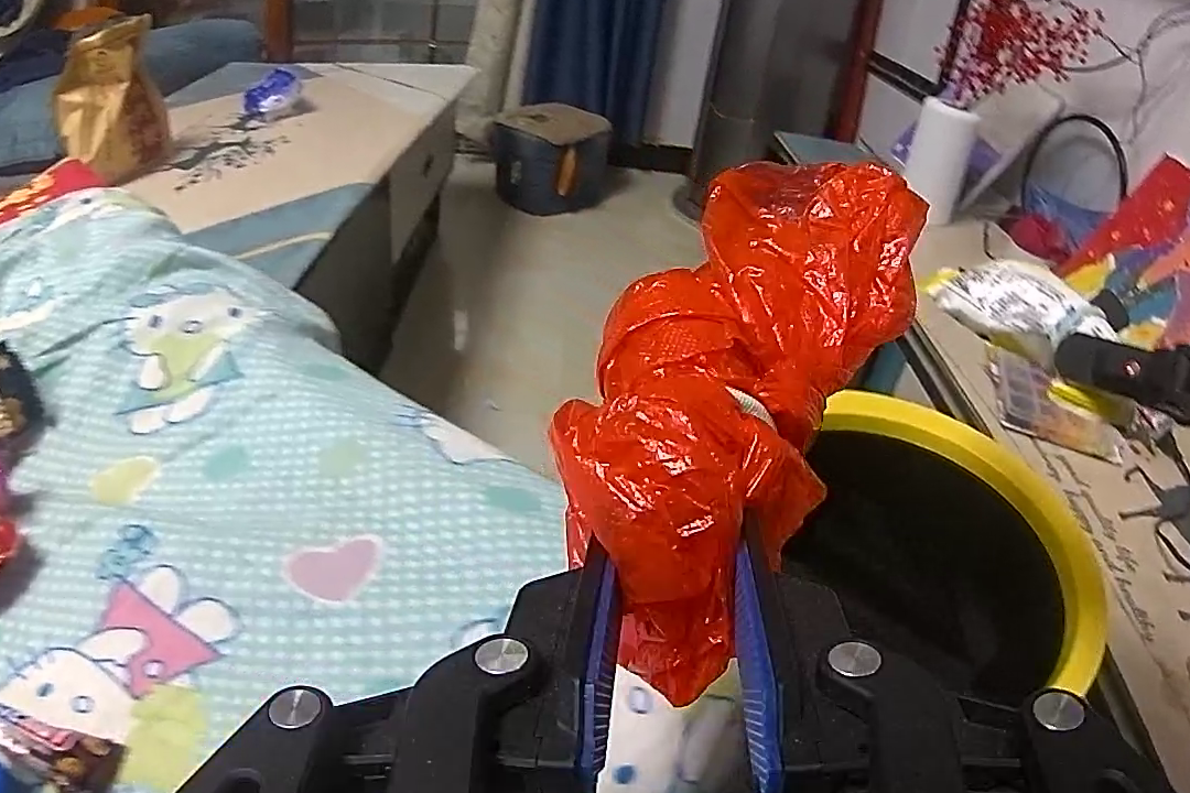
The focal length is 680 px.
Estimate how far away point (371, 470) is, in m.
0.249
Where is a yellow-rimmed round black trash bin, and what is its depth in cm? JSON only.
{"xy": [948, 550], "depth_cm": 45.1}
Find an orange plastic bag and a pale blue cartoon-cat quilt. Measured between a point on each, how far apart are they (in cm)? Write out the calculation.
Orange plastic bag: at (801, 286), depth ≈ 14.9 cm
Pale blue cartoon-cat quilt: at (244, 520), depth ≈ 21.5 cm
Offset in the image plane ≈ 20.8 cm
Depth offset = 21.5 - 14.9 = 6.6 cm
Distance = sqrt(offset in the image plane^2 + depth offset^2) = sqrt(20.8^2 + 6.6^2) = 21.8 cm
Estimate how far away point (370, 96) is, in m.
1.165
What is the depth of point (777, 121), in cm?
174.3
